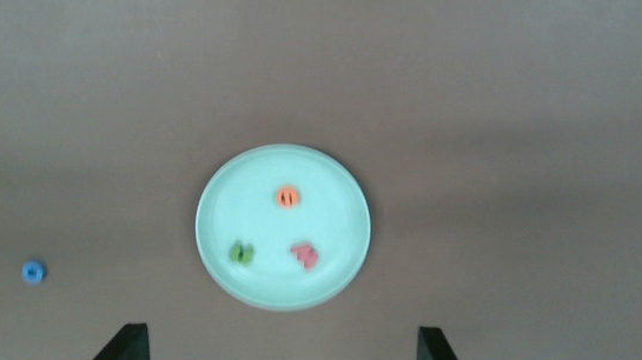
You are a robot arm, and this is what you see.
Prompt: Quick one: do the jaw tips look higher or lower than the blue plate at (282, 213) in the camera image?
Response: lower

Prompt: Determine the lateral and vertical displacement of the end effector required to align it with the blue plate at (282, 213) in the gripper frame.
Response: 2.7 cm to the left, then 3.2 cm down

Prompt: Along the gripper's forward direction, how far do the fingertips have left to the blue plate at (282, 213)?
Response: roughly 36.8 cm

